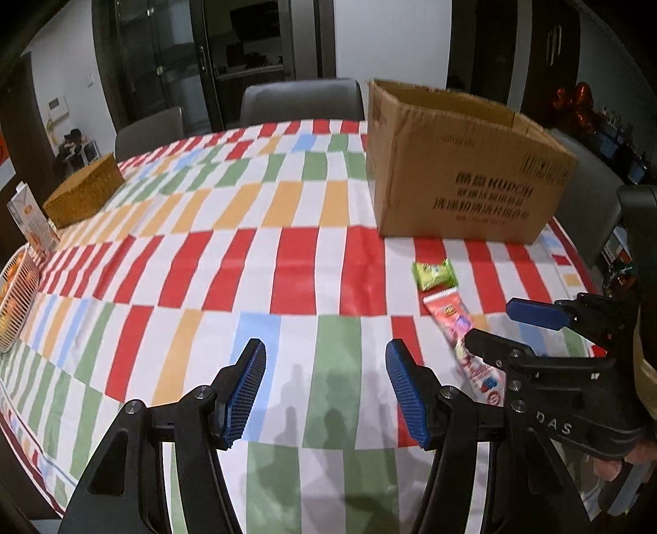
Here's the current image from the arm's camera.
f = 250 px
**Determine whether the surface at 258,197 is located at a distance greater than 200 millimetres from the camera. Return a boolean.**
True

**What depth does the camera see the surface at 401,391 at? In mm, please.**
93

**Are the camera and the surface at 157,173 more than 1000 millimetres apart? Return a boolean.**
False

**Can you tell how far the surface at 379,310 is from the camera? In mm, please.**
217

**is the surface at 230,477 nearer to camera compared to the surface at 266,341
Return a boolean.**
True

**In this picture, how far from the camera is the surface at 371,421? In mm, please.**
159

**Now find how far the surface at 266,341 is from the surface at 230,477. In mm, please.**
118

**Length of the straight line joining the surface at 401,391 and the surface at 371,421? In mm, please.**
87

